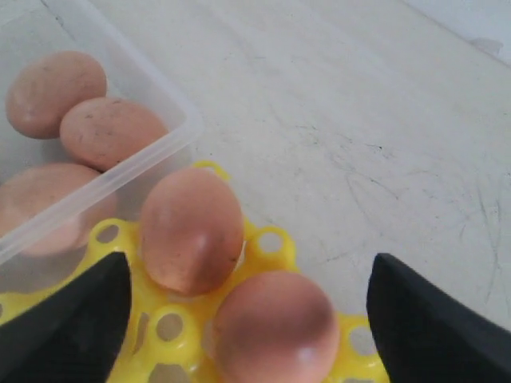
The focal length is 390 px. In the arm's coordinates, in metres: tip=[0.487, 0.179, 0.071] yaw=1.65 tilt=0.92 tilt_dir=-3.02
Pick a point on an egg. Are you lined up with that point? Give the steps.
Egg: at (275, 327)
Spot straight below the gripper: (253, 288)
Gap right in the image ≈ 0.007 m
Gap up in the image ≈ -0.012 m
Image right, in the arm's axes = (cos(yaw), sin(yaw)) = (cos(1.65), sin(1.65)) = (-0.079, 0.997)
Image up, in the arm's axes = (-sin(yaw), cos(yaw)) = (-0.997, -0.079)
Move = gap right × image right + gap up × image up = 0.007 × (-0.079, 0.997) + (-0.012) × (-0.997, -0.079) = (0.011, 0.008) m
New position = tip + move = (0.487, 0.179) + (0.011, 0.008) = (0.498, 0.187) m
Length of the move = √(0.011² + 0.008²) = 0.014 m
Lined up (within 0.02 m)? 0.014 < 0.02, so yes
